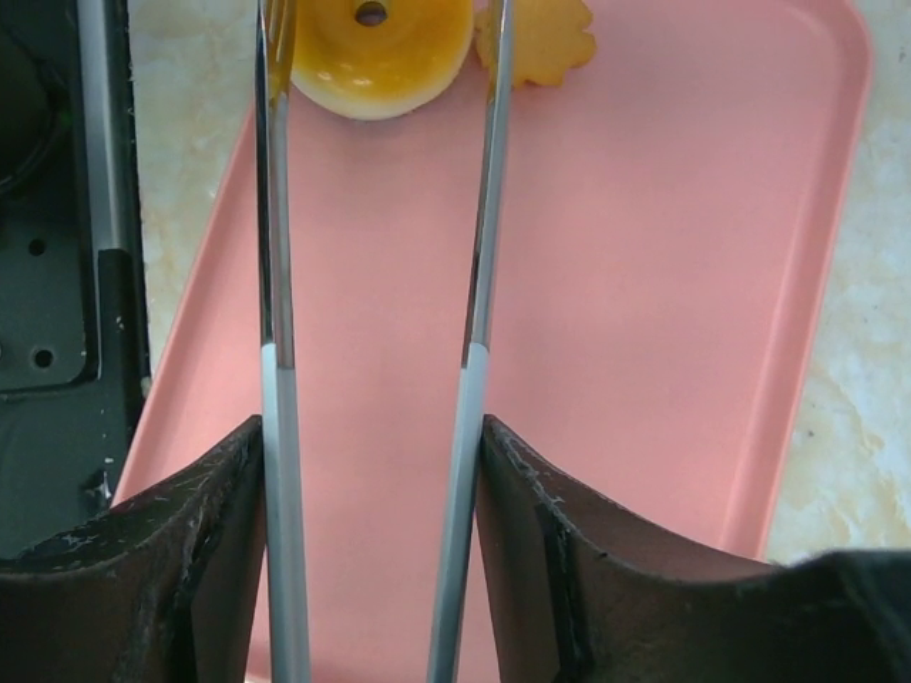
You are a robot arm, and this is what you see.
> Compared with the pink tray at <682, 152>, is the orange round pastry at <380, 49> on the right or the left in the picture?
Left.
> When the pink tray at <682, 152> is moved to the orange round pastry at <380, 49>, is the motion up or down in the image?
Up.
